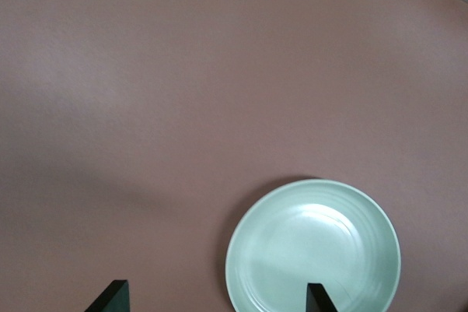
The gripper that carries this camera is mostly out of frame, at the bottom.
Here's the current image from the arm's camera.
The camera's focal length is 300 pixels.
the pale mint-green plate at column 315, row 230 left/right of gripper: Right.
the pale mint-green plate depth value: 348 millimetres.
